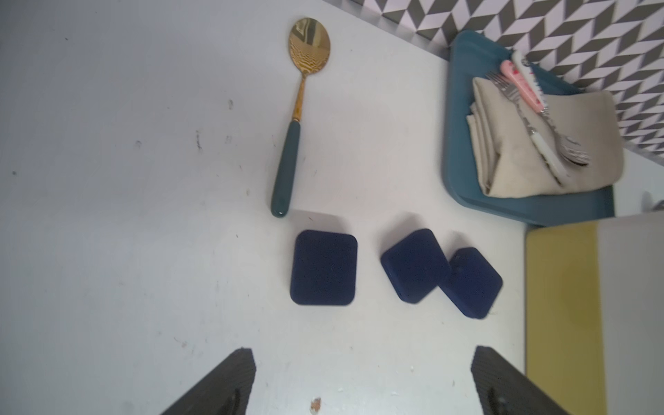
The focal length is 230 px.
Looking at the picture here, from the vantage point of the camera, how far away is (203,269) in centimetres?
19.3

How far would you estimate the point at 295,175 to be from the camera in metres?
0.228

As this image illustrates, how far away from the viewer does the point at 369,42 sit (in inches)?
11.08

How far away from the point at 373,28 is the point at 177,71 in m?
0.222

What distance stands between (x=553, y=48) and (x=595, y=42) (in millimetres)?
45

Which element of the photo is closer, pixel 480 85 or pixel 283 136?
pixel 283 136

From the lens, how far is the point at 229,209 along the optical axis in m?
0.206

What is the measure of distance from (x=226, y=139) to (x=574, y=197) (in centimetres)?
48.2

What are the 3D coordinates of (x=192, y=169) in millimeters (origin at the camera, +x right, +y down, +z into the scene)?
(-139, -43, 201)

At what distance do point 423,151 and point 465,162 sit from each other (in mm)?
55

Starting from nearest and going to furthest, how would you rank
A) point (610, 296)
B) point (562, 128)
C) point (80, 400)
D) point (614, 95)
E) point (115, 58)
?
point (80, 400) → point (115, 58) → point (610, 296) → point (562, 128) → point (614, 95)

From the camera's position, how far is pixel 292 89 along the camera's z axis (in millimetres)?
241

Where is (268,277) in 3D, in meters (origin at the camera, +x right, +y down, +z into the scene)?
(-0.075, 0.046, 0.208)

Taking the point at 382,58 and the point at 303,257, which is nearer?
the point at 303,257

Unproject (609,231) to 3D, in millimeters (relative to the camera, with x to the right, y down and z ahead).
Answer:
(250, 7, 225)

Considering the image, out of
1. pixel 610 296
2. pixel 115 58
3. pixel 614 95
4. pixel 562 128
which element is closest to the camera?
pixel 115 58

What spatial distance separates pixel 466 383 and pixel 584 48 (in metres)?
0.429

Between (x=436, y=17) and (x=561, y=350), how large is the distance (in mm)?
385

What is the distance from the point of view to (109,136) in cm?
18.6

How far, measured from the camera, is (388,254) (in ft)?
0.756

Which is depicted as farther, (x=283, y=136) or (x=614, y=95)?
(x=614, y=95)

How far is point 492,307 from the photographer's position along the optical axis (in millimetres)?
257

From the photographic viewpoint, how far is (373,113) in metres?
0.268
